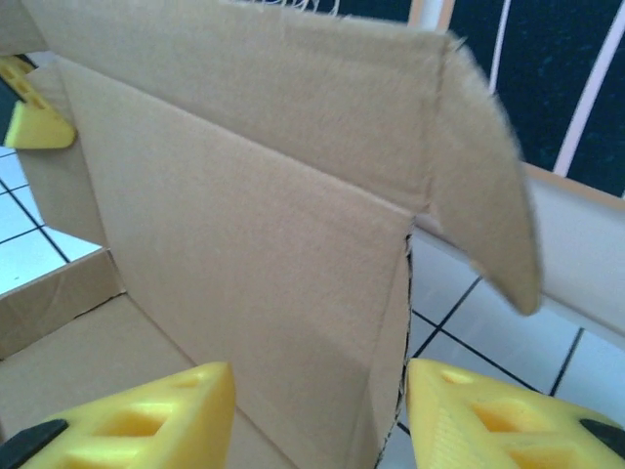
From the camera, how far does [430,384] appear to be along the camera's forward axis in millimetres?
76

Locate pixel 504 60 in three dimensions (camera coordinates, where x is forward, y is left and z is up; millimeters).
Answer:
(343, -173, 160)

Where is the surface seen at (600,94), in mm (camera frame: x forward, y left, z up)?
(308, -232, 116)

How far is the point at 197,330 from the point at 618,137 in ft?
1.20

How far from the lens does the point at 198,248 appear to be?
0.714ft

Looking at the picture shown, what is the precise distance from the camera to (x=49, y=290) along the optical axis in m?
0.32

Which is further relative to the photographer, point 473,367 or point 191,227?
point 473,367

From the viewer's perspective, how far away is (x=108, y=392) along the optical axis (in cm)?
29.4

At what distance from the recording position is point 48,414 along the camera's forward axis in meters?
0.28

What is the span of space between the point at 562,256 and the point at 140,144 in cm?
39.3

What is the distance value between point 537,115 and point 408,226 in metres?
0.31

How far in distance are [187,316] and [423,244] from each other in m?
0.28

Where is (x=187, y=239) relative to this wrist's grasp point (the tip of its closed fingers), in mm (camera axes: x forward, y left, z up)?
(132, 75, 34)

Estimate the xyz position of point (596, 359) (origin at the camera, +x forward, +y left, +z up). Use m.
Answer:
(0.338, -0.251, -0.107)

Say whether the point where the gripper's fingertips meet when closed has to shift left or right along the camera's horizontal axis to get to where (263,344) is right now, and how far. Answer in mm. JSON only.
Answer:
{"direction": "left", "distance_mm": 29}

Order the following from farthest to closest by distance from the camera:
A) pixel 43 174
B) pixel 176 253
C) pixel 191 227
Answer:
pixel 43 174
pixel 176 253
pixel 191 227

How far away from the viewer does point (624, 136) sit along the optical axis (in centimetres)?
31.0

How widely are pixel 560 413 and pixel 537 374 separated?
0.31 meters

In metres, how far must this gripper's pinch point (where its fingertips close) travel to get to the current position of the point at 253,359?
0.15

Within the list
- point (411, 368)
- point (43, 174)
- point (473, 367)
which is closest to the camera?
point (411, 368)

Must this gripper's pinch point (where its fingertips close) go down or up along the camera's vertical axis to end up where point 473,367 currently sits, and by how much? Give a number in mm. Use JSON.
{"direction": "down", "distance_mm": 75}

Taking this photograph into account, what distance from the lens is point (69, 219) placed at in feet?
1.04

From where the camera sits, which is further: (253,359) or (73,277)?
(73,277)

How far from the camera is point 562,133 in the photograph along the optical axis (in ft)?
1.11

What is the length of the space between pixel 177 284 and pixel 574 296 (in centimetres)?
38.0

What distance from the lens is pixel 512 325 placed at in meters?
0.36

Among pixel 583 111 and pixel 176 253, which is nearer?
pixel 176 253
